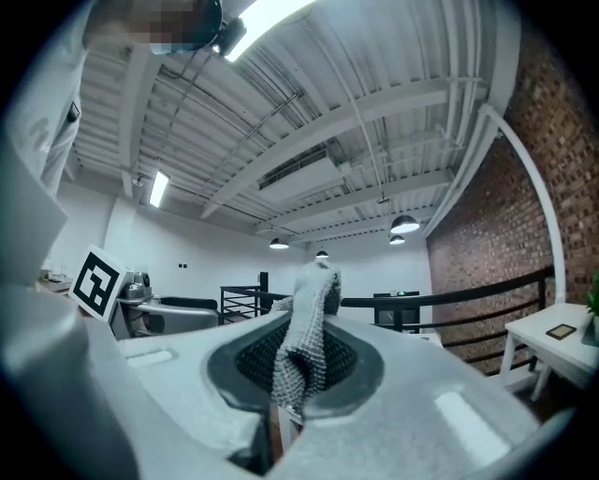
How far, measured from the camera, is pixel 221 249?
391.4 cm

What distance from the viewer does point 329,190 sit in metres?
3.053

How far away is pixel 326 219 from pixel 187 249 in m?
4.257

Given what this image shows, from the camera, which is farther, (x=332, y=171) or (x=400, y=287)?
(x=400, y=287)

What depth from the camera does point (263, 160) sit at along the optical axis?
1.904 m

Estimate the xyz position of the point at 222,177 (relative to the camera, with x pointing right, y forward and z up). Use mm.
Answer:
(-1550, 2448, 1259)

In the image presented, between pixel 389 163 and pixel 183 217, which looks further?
pixel 183 217

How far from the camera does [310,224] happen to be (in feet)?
16.804

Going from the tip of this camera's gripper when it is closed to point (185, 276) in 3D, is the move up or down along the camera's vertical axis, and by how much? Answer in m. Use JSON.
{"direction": "down", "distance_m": 0.843}

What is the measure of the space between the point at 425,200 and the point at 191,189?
608.1cm

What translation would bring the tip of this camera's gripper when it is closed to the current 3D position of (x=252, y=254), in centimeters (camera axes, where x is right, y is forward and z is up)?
(-168.7, 467.0, -40.5)

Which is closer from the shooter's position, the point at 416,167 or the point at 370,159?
the point at 370,159

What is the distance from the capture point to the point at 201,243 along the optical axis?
3.459 meters

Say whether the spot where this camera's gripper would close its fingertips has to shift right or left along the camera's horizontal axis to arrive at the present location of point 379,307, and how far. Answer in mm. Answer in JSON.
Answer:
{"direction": "right", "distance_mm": 663}

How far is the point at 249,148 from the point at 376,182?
2540 millimetres

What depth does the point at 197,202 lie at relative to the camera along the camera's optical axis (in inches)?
127.50

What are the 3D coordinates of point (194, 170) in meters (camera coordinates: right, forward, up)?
(-1.995, 2.116, 1.335)

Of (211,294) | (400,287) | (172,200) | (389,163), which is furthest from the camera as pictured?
(400,287)

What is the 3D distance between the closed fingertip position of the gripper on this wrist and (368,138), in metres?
1.814

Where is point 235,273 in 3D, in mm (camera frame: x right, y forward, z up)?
(-2064, 4179, -1005)

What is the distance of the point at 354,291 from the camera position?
5.895 meters

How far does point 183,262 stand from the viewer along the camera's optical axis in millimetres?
3022

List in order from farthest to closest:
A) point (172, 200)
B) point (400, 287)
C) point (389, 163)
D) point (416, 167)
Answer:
point (400, 287) > point (172, 200) > point (416, 167) > point (389, 163)

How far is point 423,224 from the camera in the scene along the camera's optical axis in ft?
15.343

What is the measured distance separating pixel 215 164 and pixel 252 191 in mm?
1028

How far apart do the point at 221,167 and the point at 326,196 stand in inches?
91.26

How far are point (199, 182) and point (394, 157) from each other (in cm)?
374.6
